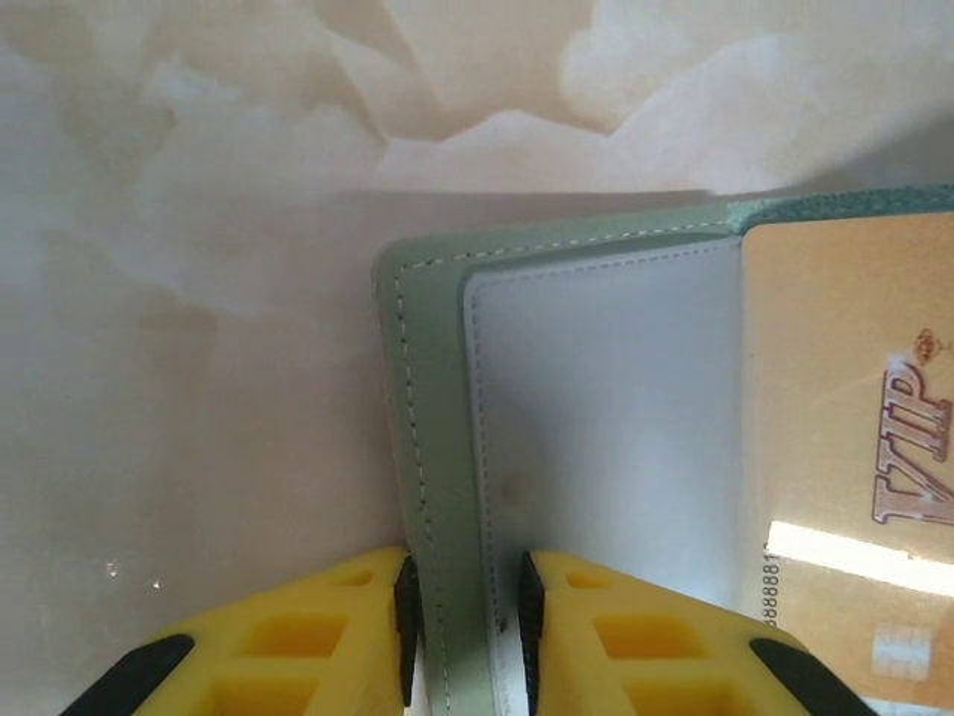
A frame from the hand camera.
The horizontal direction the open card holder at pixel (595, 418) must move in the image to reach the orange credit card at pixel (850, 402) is right.
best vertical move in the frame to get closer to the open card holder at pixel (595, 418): up
